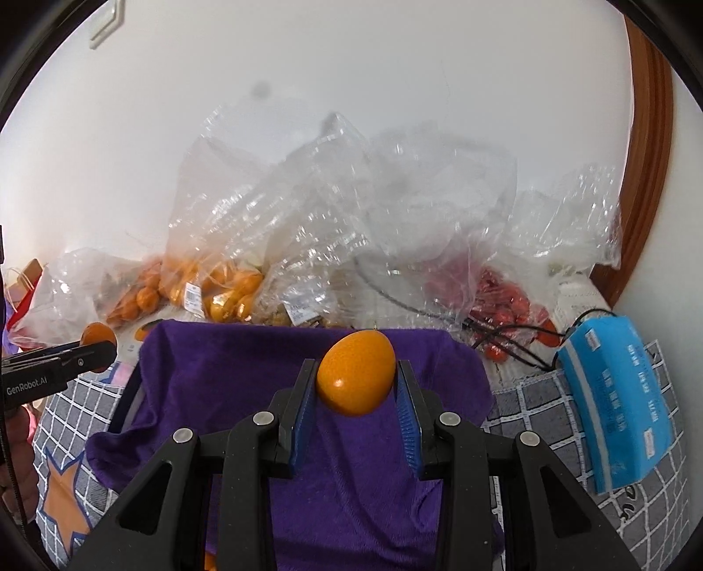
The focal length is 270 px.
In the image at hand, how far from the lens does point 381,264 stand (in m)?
0.211

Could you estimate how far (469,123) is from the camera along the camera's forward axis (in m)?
0.242

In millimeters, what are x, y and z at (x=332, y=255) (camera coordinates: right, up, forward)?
(-20, 37, 229)

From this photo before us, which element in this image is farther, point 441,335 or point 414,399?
point 441,335

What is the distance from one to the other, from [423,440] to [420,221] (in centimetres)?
14.4

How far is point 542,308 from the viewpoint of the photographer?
0.249 metres

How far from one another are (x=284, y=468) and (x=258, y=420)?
0.059 feet

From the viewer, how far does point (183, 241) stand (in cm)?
28.6

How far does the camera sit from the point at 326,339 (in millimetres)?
239

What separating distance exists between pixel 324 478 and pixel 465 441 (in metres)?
0.155

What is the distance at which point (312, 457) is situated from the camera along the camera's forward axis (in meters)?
0.186

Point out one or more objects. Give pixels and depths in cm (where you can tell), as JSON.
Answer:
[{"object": "blue tissue pack", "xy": [615, 395]}, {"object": "checked tablecloth", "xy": [527, 404], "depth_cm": 19.0}, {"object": "smooth oval orange fruit", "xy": [356, 374], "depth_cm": 10.2}]

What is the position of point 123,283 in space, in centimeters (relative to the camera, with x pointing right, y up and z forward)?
(-33.3, 2.1, 28.1)

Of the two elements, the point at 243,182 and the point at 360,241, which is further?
the point at 243,182

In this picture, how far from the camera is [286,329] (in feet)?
0.806

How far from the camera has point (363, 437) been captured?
19.5cm

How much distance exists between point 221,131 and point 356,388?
0.332 m

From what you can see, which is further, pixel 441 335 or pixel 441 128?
pixel 441 128
